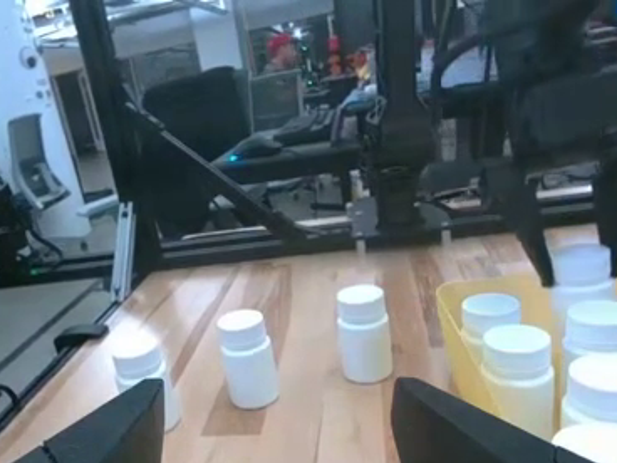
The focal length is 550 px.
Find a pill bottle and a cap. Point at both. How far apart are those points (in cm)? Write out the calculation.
Pill bottle: pixel (518, 371), depth ≈ 31.1 cm
Cap: pixel (612, 379), depth ≈ 26.4 cm
Offset in the image plane ≈ 2.1 cm
Depth offset = 31.1 - 26.4 = 4.7 cm
Straight-line distance = √(offset in the image plane² + depth offset²) = √(2.1² + 4.7²) = 5.1 cm
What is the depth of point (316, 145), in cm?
127.3
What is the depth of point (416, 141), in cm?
65.3
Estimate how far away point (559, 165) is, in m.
0.34
